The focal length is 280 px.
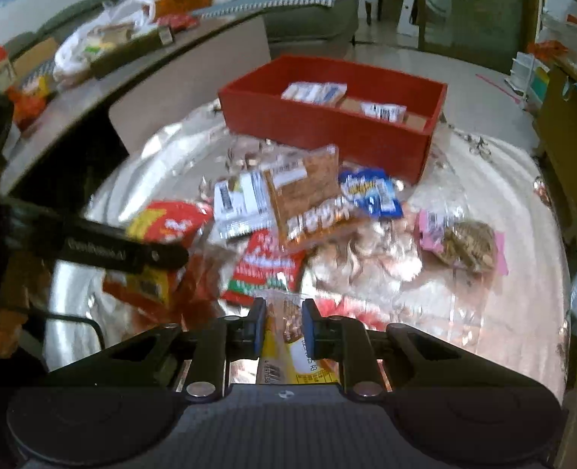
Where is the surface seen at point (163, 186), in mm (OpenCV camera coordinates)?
(-160, -62, 335)

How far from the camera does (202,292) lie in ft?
0.79

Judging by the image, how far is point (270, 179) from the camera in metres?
0.28

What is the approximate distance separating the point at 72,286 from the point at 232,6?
3.358 feet

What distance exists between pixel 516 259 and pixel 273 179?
26.3 centimetres

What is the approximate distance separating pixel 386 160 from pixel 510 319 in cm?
20.6

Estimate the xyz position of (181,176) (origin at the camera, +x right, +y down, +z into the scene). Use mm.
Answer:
(-138, -76, 343)

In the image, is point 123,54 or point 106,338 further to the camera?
point 123,54

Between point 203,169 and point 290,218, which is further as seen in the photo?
point 203,169

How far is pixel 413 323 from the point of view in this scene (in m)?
0.20

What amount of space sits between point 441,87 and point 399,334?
1.216ft

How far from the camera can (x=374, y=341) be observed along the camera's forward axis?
0.08 metres

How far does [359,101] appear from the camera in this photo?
1.381 feet

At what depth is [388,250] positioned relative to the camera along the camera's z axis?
9.59 inches

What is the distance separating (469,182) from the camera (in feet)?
0.93

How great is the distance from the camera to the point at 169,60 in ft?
1.33

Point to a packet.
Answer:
(286, 340)

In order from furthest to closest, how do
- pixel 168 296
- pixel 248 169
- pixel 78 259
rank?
1. pixel 248 169
2. pixel 168 296
3. pixel 78 259
